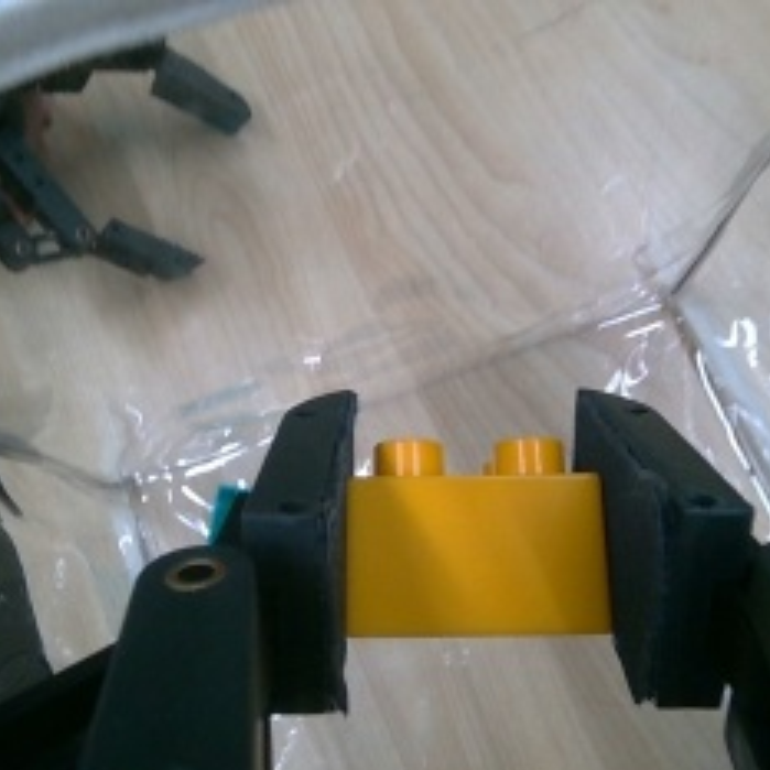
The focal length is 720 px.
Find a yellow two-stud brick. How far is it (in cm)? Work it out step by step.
Pixel: (477, 553)
Endpoints: (479, 474), (479, 636)
Apparent span = 636 - 474 = 162 px
Actual span: about 1.9 cm
Depth = focal length * actual span / apparent span = 720 * 1.9 / 162 = 8.4 cm
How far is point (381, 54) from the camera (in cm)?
33.3
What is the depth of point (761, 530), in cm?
25.8
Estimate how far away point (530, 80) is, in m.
0.320
